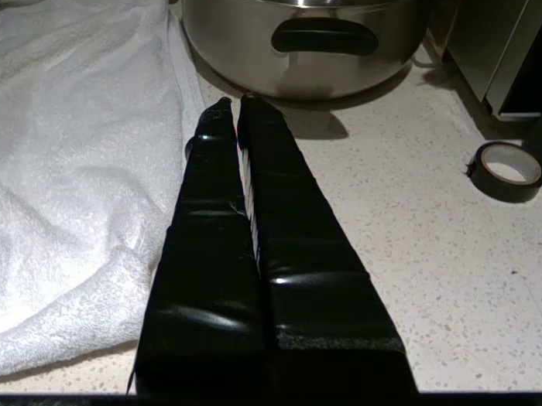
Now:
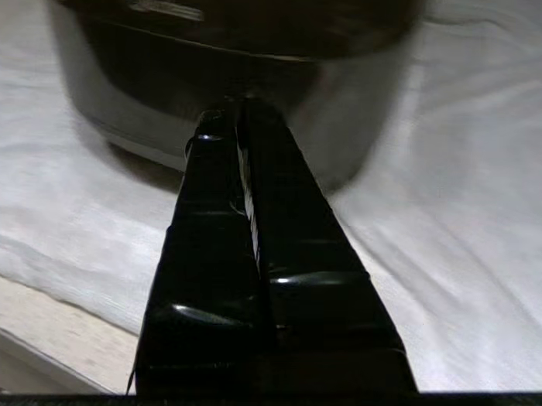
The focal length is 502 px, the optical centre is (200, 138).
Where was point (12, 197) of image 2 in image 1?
out of view
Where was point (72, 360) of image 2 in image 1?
out of view
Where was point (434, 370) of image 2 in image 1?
out of view
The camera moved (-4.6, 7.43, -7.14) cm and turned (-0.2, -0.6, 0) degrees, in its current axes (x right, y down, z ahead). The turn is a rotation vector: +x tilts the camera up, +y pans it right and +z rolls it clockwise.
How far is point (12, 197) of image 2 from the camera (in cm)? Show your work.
Match in image 1: out of view, so can't triangulate
Estimated depth ≈ 39.1 cm
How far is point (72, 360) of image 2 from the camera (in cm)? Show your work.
Match in image 1: out of view, so can't triangulate
Estimated depth ≈ 31.0 cm
